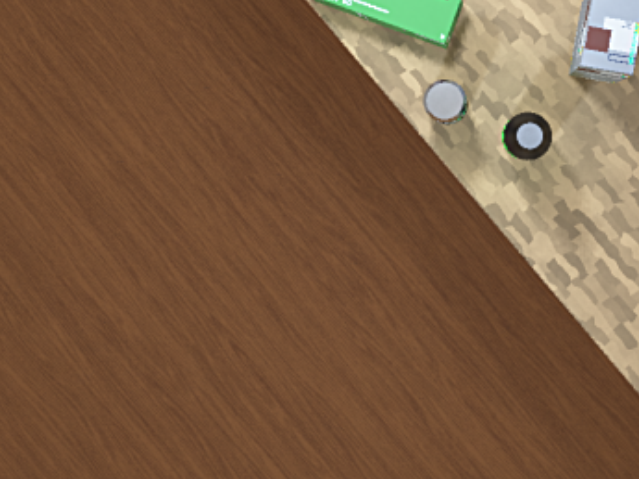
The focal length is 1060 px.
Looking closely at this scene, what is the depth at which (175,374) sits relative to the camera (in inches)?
86.66

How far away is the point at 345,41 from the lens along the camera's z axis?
1421 millimetres

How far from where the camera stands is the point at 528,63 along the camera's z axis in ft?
4.55

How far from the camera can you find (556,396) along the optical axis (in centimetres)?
208.9

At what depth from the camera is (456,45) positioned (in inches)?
55.05
